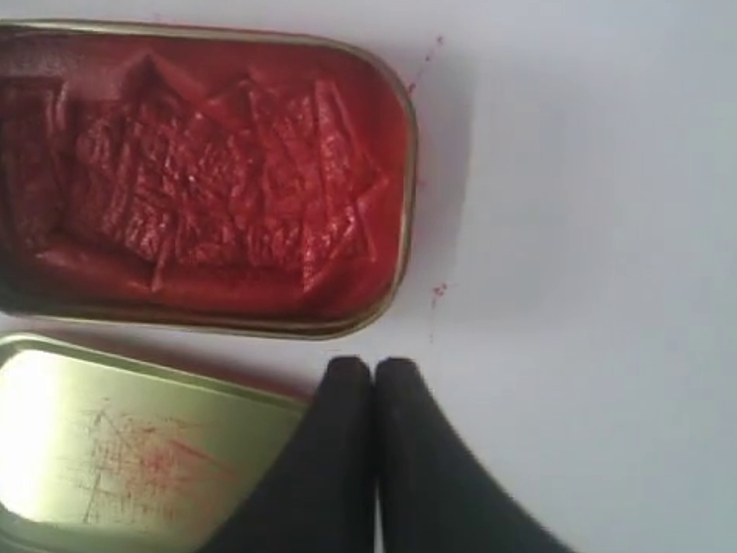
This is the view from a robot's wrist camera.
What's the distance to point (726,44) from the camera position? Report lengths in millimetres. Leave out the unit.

203

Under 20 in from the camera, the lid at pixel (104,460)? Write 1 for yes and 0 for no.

1

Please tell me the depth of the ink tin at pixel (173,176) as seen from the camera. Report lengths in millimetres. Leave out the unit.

215

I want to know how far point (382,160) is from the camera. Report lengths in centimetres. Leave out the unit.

20.5

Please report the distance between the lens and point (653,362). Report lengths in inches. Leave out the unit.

9.1

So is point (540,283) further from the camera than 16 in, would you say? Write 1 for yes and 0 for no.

0

